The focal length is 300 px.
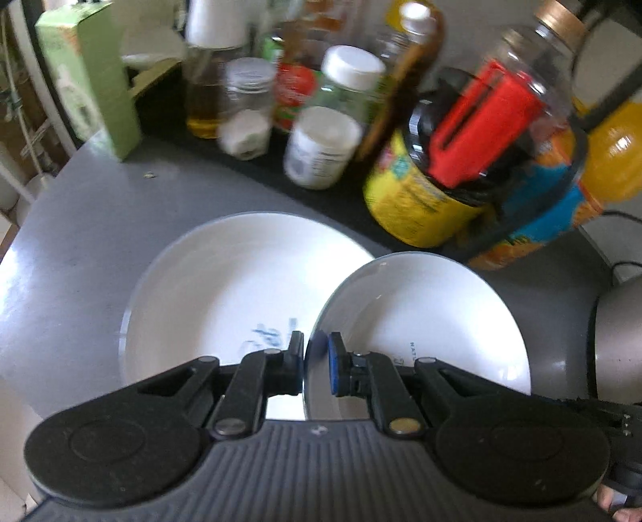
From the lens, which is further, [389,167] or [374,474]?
[389,167]

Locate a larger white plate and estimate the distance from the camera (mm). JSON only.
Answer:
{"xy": [225, 289], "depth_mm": 227}

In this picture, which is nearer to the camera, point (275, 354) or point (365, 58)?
point (275, 354)

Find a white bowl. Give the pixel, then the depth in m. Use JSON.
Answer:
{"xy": [425, 313], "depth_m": 0.192}

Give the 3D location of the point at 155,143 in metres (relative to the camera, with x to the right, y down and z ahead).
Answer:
(-0.174, -0.134, 0.263)

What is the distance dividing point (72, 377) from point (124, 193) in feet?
0.59

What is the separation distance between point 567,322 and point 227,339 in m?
0.48

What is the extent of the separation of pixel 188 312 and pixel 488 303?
22.3 cm

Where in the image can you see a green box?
[92,77]

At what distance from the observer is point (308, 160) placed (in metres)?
0.24

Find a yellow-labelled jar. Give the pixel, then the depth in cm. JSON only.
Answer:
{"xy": [413, 192], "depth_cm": 21.3}

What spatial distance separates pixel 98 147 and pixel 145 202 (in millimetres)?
99

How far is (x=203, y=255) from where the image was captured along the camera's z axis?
0.709 feet

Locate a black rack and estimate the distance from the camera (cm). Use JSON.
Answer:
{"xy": [501, 225], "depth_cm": 19.6}

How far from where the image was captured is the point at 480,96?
0.465 ft

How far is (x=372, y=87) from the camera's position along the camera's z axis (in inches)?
7.07

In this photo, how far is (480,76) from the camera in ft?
0.43

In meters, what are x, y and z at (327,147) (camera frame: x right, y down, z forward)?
(0.008, -0.097, 0.226)

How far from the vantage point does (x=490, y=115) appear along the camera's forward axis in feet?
0.44

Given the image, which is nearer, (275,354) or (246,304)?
(275,354)

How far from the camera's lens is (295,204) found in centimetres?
28.0

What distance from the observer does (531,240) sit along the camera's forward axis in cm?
22.9
